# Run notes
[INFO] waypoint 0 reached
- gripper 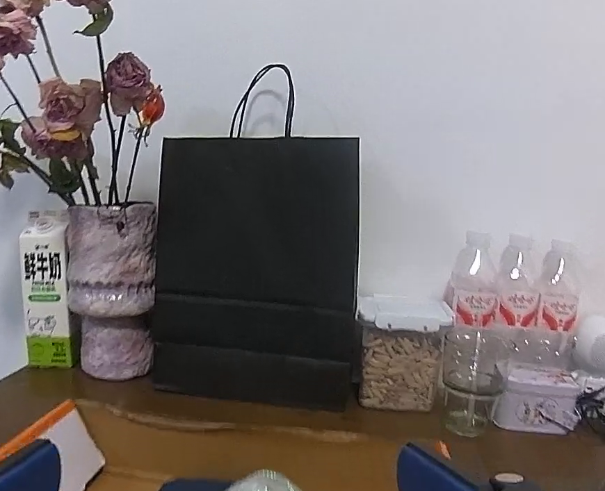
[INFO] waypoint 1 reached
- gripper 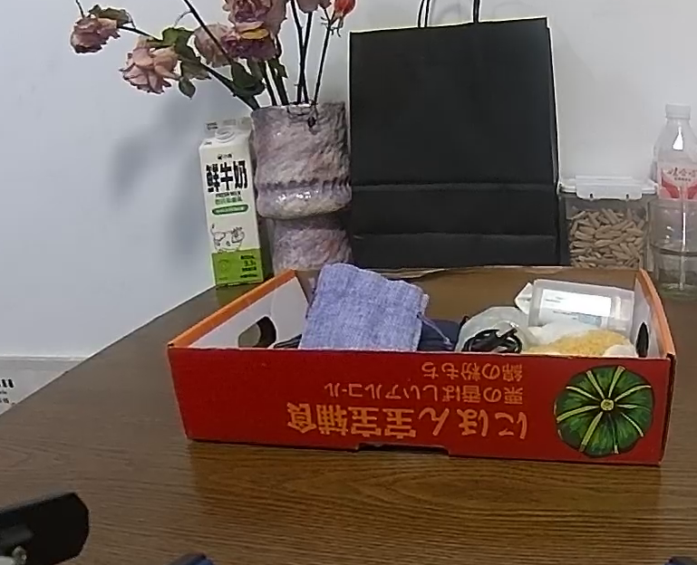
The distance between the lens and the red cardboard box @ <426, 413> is 40.4 centimeters.
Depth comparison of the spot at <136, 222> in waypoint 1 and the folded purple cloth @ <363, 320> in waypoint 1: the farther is the spot at <136, 222> in waypoint 1.
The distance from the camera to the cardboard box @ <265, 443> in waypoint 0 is 40.6 centimeters.
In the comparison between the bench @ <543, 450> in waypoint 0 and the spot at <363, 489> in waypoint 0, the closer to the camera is the spot at <363, 489> in waypoint 0.
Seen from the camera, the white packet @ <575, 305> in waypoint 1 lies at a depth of 51.7 centimeters.
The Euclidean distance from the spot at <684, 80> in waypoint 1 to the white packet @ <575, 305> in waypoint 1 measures 46.8 centimeters.
